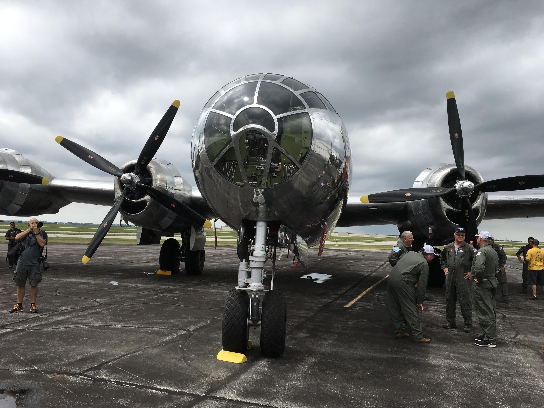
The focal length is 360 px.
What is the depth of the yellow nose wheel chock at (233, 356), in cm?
432.8
